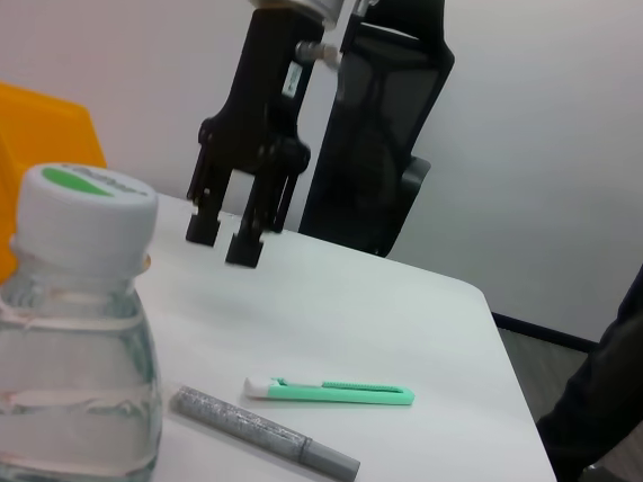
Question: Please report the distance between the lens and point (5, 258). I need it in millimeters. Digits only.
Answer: 465

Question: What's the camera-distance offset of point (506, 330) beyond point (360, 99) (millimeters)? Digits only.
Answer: 715

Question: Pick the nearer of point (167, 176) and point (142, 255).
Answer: point (142, 255)

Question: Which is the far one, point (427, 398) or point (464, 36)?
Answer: point (464, 36)

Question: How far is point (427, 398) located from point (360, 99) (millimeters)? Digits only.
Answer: 1849

